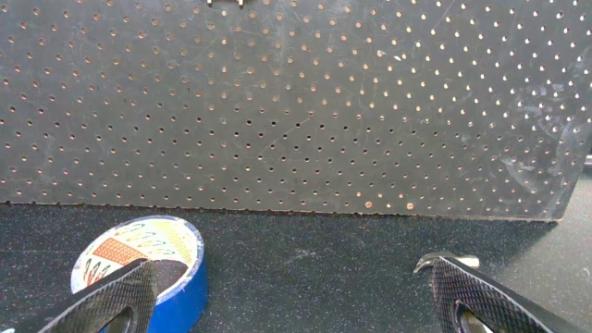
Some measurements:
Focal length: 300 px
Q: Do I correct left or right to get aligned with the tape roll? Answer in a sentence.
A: From the hand's current position, the tape roll is to the left.
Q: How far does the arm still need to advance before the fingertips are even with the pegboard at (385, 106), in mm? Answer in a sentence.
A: Moving straight along its axis, the tool tip reaches the level of the pegboard after 240 millimeters.
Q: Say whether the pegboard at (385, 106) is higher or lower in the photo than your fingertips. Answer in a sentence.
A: The pegboard at (385, 106) is higher in the photo.
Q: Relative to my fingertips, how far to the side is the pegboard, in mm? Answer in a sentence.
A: The off-center distance of the pegboard from the gripper centerline is 91 millimeters to the right.
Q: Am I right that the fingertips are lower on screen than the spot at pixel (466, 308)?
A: No.
